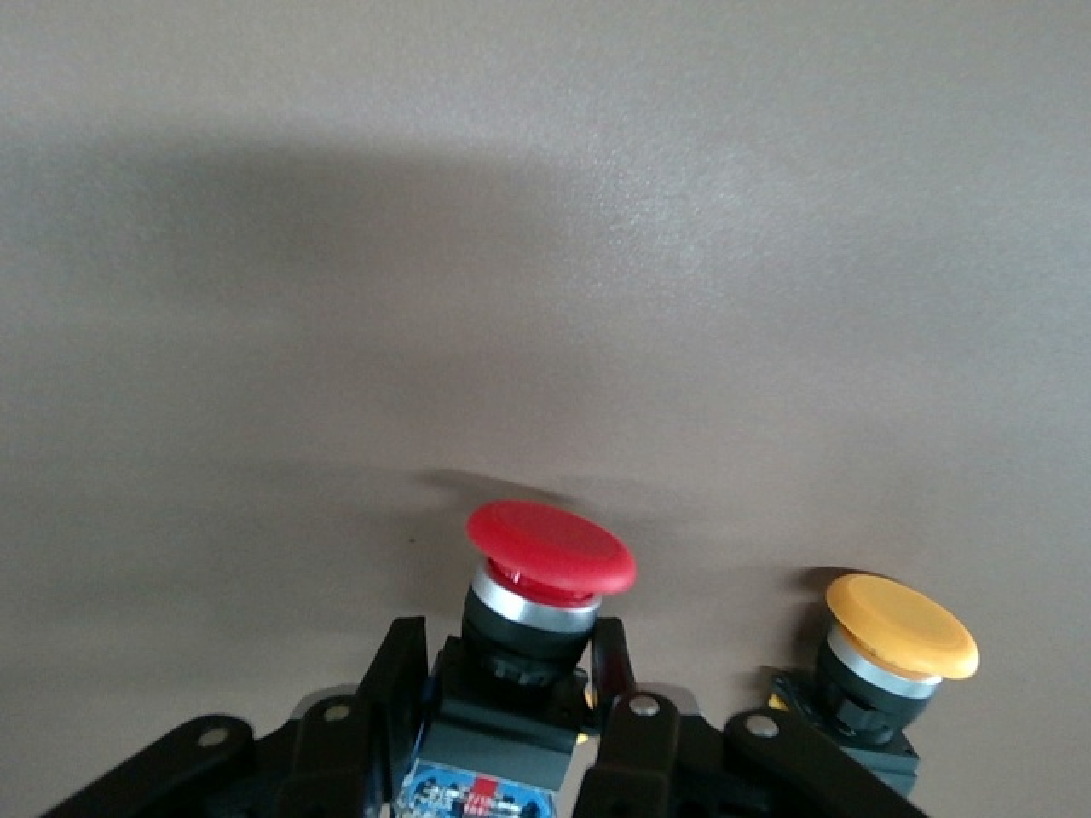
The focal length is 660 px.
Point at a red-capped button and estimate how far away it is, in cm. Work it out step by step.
Pixel: (551, 554)
Endpoints: (467, 528), (632, 583)
Apparent size = √((632 - 467)² + (583 - 528)²) = 174 px
Actual size ≈ 3.9 cm
Depth = focal length × actual size / apparent size = 660 × 3.9 / 174 = 14.8 cm
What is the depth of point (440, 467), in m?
0.165
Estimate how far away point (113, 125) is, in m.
0.135
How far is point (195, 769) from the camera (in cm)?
9.9
